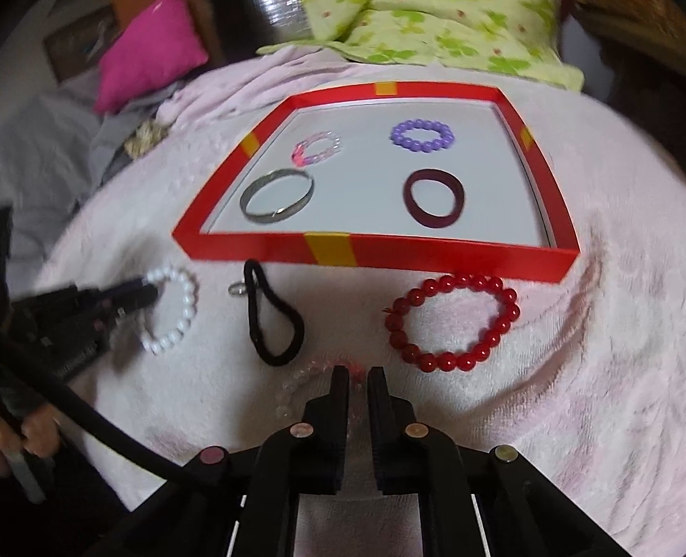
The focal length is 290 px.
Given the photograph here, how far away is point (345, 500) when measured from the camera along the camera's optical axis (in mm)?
101

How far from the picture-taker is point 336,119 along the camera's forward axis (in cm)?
29.6

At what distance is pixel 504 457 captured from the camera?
0.191 ft

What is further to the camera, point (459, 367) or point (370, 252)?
point (370, 252)

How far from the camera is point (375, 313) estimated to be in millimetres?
150

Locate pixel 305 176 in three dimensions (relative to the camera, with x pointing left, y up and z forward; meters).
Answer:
(0.032, 0.085, 0.231)

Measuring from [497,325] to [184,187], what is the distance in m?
0.345

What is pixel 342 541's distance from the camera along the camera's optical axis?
90 millimetres

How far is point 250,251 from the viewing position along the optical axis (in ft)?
0.593

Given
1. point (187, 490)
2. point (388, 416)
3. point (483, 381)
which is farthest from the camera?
point (483, 381)

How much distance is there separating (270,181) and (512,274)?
20.3 cm

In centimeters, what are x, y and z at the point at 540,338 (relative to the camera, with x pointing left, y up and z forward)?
(-10.2, -2.9, 12.2)

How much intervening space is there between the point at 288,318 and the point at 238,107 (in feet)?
1.732

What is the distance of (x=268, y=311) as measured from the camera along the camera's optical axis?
0.542 ft

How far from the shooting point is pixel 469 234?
0.165 m

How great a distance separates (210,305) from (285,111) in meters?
0.269

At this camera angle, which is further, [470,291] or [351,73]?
[351,73]

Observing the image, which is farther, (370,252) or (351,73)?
(351,73)

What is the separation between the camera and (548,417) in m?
0.097

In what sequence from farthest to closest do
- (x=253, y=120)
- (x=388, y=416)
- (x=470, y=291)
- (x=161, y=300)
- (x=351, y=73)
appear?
1. (x=351, y=73)
2. (x=253, y=120)
3. (x=161, y=300)
4. (x=470, y=291)
5. (x=388, y=416)

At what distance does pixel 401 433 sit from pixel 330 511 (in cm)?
6.9

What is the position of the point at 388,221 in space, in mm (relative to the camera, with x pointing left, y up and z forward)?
(-29, 36, 182)

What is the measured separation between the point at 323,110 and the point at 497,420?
0.365 metres
